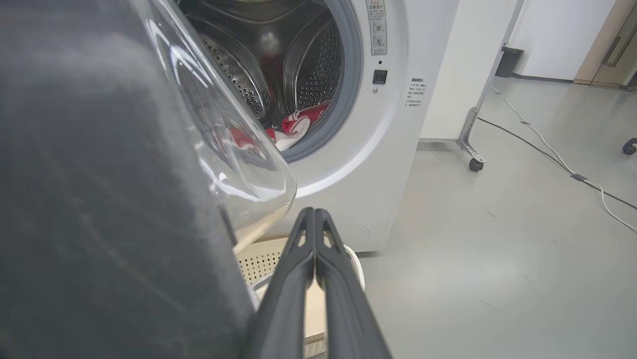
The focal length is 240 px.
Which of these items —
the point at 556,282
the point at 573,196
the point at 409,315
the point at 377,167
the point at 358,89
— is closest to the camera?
the point at 358,89

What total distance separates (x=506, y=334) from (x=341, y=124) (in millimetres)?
601

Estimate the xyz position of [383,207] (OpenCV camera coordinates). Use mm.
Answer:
(151, 34, 566)

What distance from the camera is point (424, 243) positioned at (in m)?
0.754

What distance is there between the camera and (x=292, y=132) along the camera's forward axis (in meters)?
0.496

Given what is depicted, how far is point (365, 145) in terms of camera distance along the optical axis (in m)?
0.469

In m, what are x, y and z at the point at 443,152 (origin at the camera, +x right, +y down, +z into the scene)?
(0.639, -0.206, 1.245)

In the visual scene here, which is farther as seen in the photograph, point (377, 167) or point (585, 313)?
point (585, 313)

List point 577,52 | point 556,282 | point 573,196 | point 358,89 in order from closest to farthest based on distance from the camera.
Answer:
1. point 358,89
2. point 556,282
3. point 573,196
4. point 577,52

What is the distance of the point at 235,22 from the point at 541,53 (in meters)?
3.521

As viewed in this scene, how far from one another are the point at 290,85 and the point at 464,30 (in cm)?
70.7

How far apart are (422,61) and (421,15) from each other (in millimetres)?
63

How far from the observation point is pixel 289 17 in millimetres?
618

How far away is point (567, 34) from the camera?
245.2cm

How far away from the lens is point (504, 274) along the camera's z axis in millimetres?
671

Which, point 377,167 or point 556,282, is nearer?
point 377,167

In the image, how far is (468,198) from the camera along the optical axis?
949mm

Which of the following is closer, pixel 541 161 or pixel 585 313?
pixel 585 313

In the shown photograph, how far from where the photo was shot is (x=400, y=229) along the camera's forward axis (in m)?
0.799

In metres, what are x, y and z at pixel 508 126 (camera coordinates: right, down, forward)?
(1.263, -0.442, 1.585)

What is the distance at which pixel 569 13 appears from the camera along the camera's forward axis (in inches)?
91.89

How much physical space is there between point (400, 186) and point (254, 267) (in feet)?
1.254

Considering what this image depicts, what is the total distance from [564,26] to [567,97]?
83.5 centimetres
